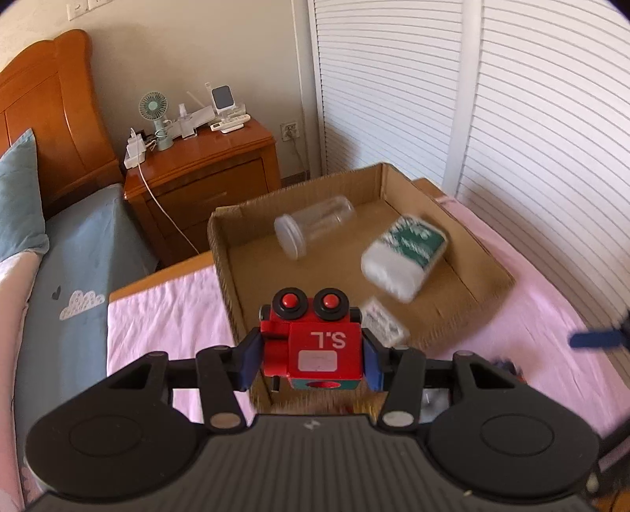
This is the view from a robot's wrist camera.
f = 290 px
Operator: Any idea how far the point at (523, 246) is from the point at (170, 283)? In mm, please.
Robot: 665
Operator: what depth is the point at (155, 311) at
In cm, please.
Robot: 33.5
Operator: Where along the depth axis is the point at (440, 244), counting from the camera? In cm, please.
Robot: 29.2
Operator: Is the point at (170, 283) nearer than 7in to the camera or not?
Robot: nope
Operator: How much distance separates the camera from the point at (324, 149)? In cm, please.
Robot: 128.4
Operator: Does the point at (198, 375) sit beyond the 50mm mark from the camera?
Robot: yep
